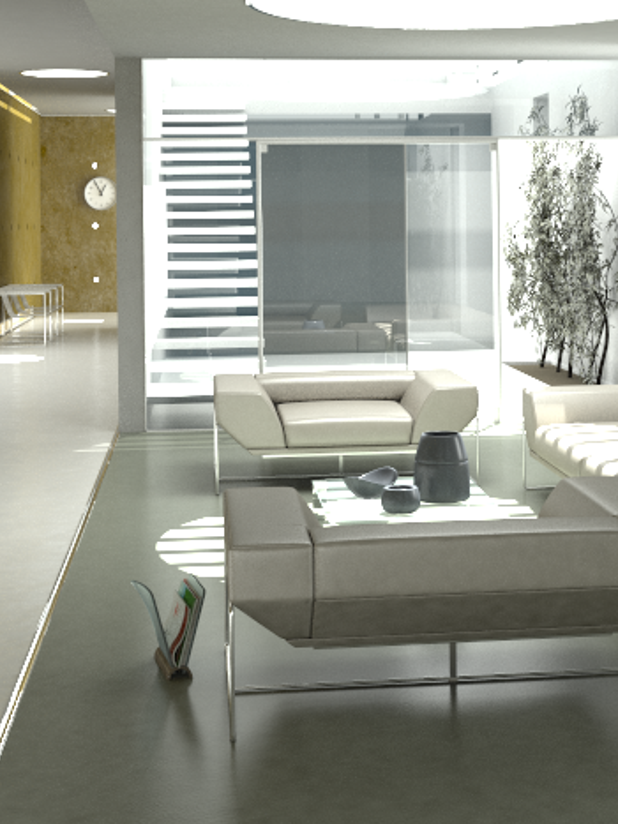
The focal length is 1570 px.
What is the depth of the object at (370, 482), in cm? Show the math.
Edge pixels: (347, 487), (397, 474)
True size ≈ 24.6 cm
Apparent size = √((397 - 347)² + (487 - 474)²) = 52 px
Depth = focal length × true size / apparent size = 1570 × 24.6 / 52 = 742.7 cm
